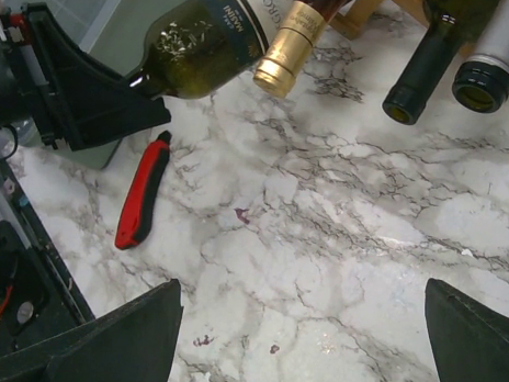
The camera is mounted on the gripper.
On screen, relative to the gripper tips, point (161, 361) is lower.
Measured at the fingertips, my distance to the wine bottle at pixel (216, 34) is 28.9 cm.
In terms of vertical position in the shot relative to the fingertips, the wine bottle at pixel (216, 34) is further up.
